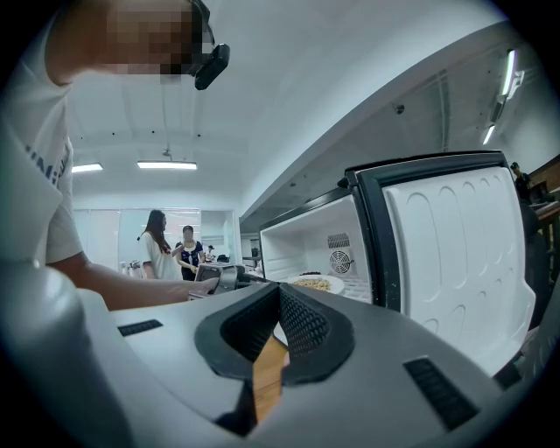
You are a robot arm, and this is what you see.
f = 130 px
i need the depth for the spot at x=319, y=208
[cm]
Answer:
approx. 26.3cm
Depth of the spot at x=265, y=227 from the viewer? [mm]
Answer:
approx. 468mm
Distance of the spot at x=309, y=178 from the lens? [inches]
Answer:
approx. 135.6in
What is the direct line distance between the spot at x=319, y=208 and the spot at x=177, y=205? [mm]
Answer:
approx. 3911mm
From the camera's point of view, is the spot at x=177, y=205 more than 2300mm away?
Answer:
yes
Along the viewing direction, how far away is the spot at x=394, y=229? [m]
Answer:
approx. 0.125m
